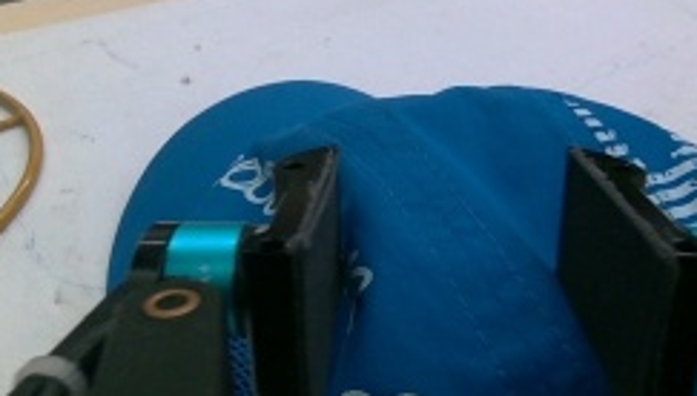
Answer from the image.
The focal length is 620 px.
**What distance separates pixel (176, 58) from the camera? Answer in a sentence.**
That's 33.2 centimetres.

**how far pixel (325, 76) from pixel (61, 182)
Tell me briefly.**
roughly 13.5 centimetres

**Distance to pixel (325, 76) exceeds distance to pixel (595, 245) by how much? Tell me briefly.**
23.1 centimetres farther.

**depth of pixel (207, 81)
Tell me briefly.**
31.7 centimetres.

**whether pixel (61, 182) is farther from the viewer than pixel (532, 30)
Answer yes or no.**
no

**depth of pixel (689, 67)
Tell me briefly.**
Looks like 34.6 centimetres.

